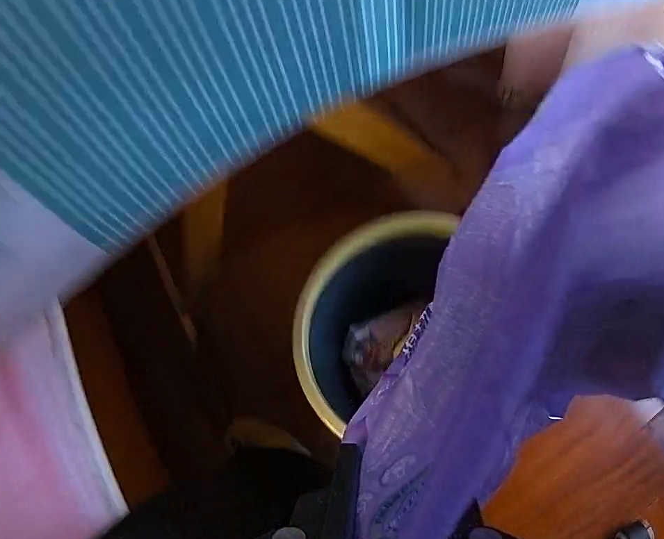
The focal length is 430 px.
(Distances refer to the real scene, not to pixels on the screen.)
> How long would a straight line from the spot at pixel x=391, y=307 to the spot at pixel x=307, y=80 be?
17.7in.
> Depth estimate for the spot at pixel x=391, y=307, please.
22.3in.
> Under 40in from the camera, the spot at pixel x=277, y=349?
Yes.
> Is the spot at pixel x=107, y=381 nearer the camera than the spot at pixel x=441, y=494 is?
No.
